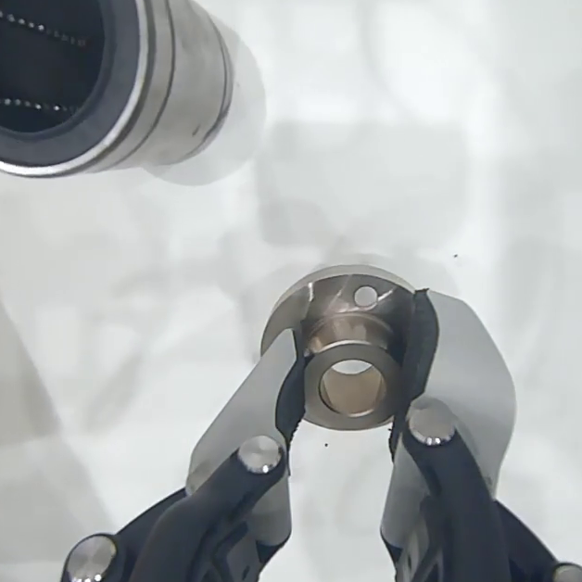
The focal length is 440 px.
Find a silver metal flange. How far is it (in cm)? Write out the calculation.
Location: (350, 313)
Edges: (322, 425), (344, 266)
Span in the image = √((344 - 322)² + (425 - 266)²) = 161 px
Actual span ≈ 4.7 cm
Depth = focal length × actual span / span in the image = 440 × 4.7 / 161 = 12.8 cm
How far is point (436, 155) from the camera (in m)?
0.146
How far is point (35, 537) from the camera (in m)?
0.214
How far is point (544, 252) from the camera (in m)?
0.159
